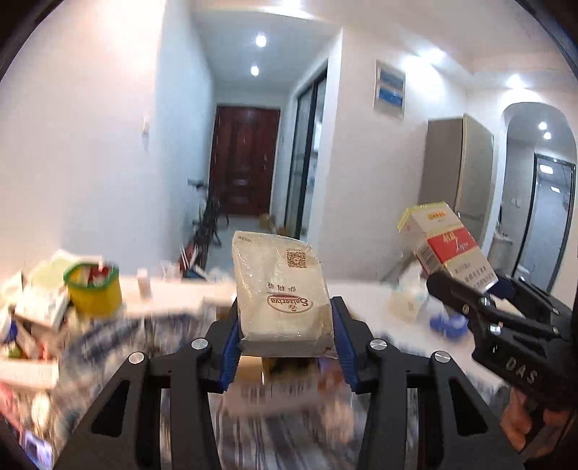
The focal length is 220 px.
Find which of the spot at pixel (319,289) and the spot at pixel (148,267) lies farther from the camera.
the spot at pixel (148,267)

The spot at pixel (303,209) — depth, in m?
~2.7 m

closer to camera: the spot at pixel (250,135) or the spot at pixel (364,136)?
the spot at pixel (364,136)

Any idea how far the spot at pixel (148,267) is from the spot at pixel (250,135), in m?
~3.3 m

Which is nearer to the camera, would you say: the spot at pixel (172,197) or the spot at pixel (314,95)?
the spot at pixel (172,197)

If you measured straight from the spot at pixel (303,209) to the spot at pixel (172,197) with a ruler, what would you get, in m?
~1.6 m

